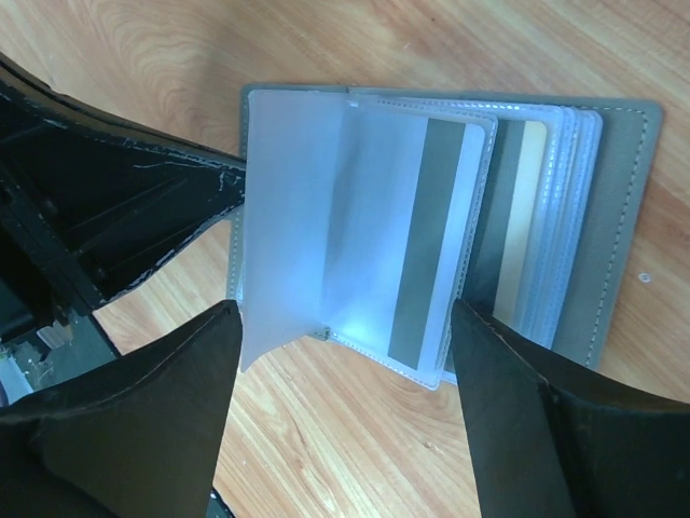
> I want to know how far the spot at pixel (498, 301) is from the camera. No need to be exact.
I'd say 15 cm.
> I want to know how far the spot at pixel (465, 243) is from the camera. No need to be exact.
I'd say 15 cm.
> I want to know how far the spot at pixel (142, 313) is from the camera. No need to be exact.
I'd say 28 cm.
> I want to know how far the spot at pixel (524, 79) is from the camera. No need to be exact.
I'd say 15 cm.
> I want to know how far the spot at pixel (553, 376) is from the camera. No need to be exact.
I'd say 8 cm.
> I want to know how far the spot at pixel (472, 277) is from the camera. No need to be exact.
I'd say 15 cm.
